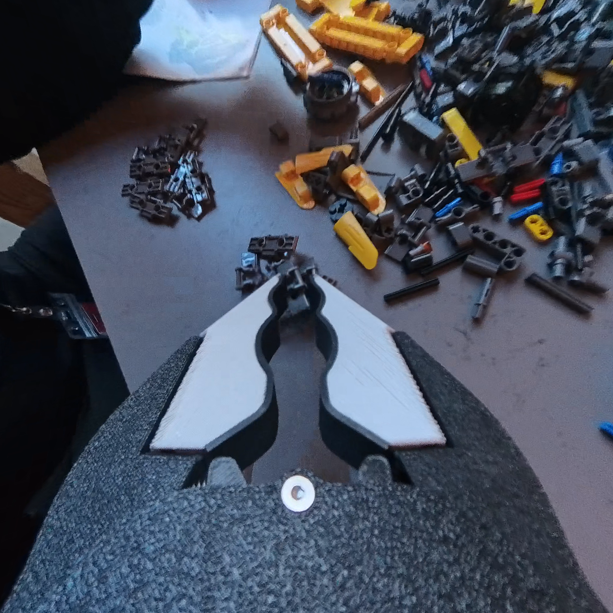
The surface at (81, 58) vs the surface at (551, 96): is the first one farther from the camera? Answer: Yes.
Which is farther from the spot the photo was taken from, the surface at (58, 22) or the surface at (508, 448)? Reply in plain English. Answer: The surface at (58, 22) is deeper.
Find the distance between the surface at (506, 346) and the surface at (551, 96). I need it in centimeters. Reply in plain English. Answer: 14.6 cm
So how far is the surface at (81, 58) from the surface at (595, 127)? I need it in centimeters. Reply in plain English. Answer: It's about 37.6 cm.
In this picture, how far from the camera is the surface at (506, 346)? I need it in centimeters. Reply in plain English. Answer: Roughly 15.3 cm.
